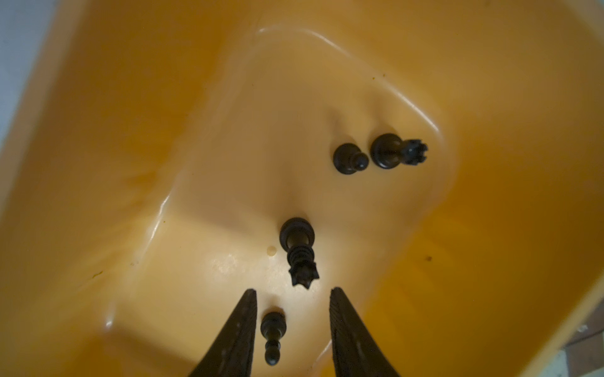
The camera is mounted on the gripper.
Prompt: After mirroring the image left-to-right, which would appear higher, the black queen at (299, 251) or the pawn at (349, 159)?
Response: The pawn.

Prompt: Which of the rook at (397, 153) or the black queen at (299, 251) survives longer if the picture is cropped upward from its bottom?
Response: The rook.

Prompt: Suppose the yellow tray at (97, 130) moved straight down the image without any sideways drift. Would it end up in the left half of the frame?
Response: Yes.

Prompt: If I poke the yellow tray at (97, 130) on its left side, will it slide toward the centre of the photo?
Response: Yes.

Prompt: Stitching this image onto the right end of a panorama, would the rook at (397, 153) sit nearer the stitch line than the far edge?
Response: No.

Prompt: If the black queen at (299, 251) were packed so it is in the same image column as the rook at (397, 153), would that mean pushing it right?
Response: Yes.

